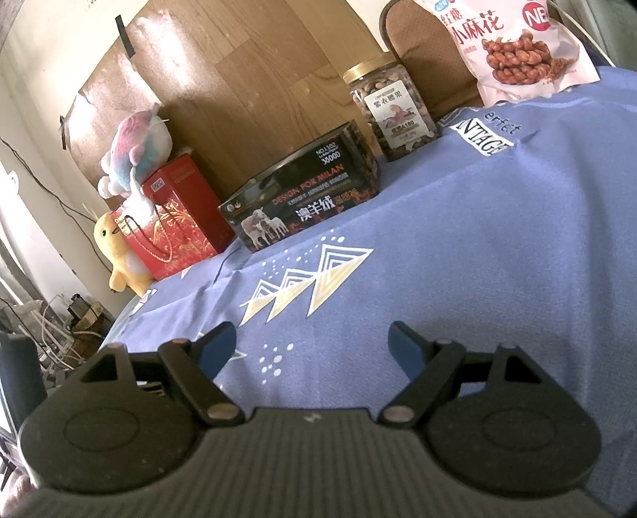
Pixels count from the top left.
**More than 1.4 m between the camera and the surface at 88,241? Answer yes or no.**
No

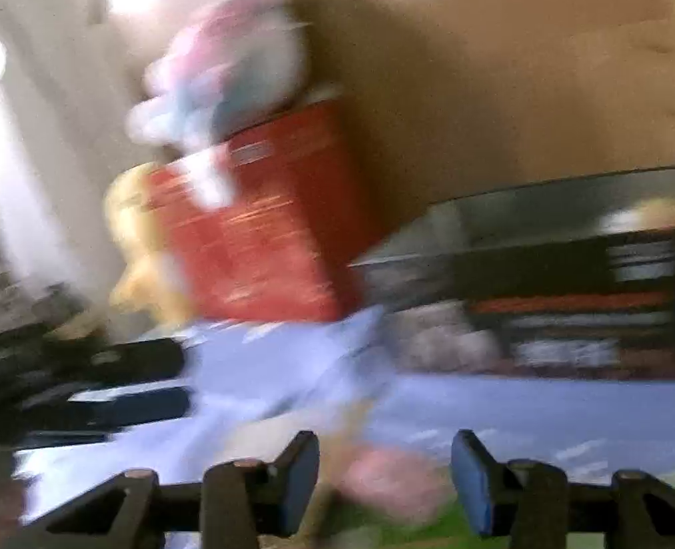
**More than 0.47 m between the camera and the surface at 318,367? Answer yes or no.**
No

